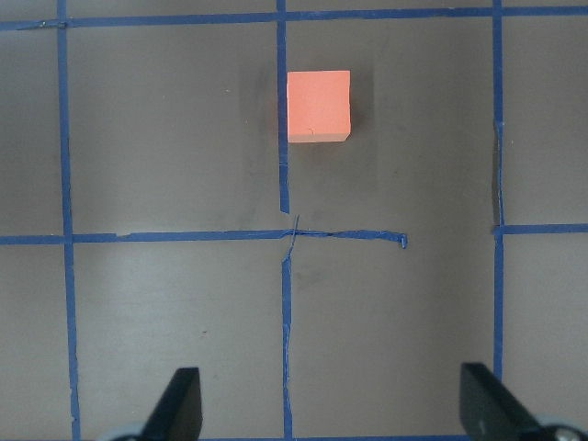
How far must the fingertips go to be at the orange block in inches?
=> 11.8
